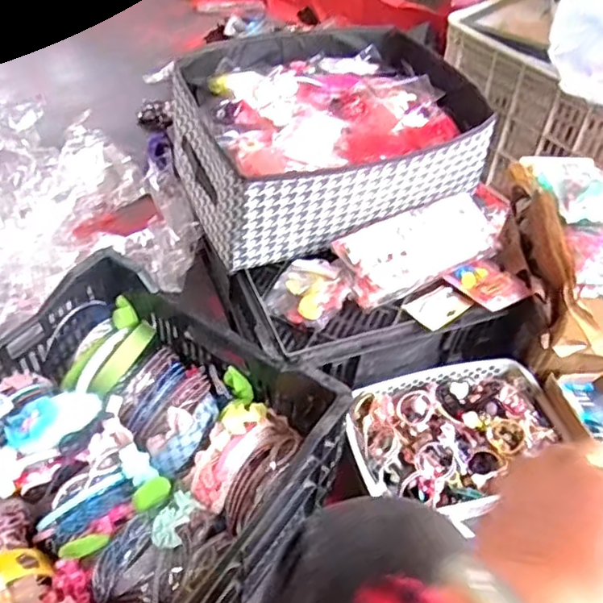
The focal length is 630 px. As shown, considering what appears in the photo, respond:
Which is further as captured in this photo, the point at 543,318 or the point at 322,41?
the point at 322,41

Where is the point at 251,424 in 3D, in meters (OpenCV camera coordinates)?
(-0.061, 0.150, 0.765)

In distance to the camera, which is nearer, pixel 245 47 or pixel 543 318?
pixel 543 318

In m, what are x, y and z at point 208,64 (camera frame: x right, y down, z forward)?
(-0.146, -0.372, 0.982)

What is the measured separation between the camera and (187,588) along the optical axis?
628mm

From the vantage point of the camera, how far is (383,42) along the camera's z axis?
1064 mm

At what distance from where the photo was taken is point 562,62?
3.593 ft

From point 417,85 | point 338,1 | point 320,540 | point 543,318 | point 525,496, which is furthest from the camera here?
point 338,1

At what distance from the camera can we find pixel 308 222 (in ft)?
2.84

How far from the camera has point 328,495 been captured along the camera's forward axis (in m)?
0.84

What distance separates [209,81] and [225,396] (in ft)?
1.62

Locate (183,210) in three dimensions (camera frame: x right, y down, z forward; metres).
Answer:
(-0.209, -0.160, 1.110)

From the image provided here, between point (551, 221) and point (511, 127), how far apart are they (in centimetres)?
50.4

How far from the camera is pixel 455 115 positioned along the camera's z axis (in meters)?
1.00

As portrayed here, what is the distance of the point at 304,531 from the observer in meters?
0.40

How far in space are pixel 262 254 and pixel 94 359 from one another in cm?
26.6

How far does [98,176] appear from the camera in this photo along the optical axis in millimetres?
1288

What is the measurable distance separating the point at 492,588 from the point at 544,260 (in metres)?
0.69

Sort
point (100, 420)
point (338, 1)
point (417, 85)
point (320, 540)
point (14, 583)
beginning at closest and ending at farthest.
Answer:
point (320, 540)
point (14, 583)
point (100, 420)
point (417, 85)
point (338, 1)

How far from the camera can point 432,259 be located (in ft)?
2.97

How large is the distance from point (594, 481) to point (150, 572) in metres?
0.53

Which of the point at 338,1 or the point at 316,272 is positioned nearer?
the point at 316,272

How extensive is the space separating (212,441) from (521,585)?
1.735ft
